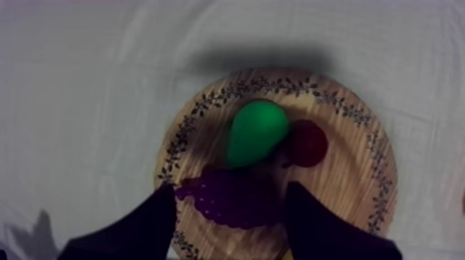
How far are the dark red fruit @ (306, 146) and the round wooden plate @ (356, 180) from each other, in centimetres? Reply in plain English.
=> Straight line: 8.8 cm.
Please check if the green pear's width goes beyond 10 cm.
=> no
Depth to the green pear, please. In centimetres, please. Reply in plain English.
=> About 27.1 cm from the camera.
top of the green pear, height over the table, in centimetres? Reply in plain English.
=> Its top is 5.7 cm up.
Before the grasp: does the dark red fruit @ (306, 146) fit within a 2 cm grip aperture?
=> no
